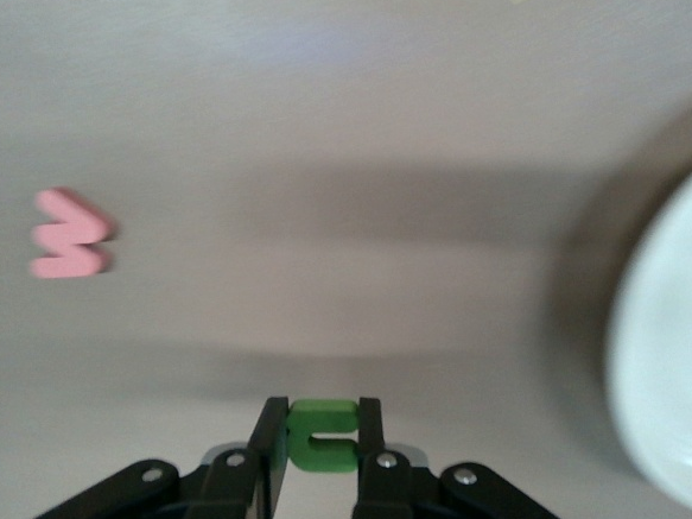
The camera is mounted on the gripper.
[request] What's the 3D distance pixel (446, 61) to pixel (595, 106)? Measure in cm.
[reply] About 5.8 centimetres.
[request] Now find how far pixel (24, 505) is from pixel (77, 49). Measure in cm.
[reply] Looks like 21.8 centimetres.
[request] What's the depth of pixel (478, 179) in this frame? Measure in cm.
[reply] Around 17.6 centimetres.
